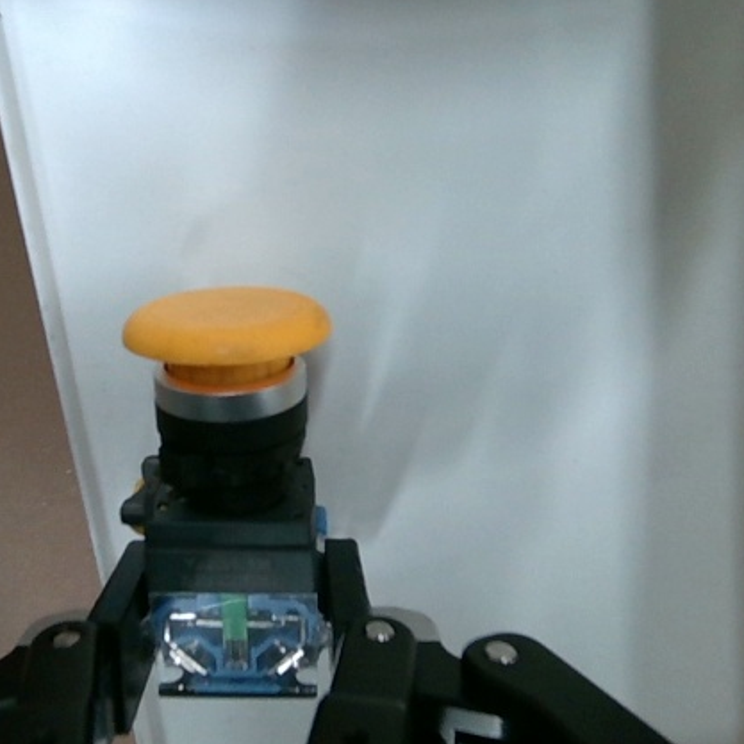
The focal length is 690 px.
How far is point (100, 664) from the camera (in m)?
0.115
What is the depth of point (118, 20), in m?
0.192
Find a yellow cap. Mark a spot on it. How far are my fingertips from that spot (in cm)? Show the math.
Where the fingertips would meet: at (240, 575), depth ≈ 16.4 cm
Yellow cap: at (239, 334), depth ≈ 13.9 cm
Ahead = object depth - fingertip depth = 13.9 - 16.4 = -2.5 cm
Right of the fingertips ≈ 0.2 cm
Down from the fingertips ≈ -5.8 cm
Straight-line distance = √(ahead² + right² + down²) = √((-2.5)² + 0.2² + (-5.8)²) = 6.3 cm
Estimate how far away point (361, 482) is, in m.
0.226
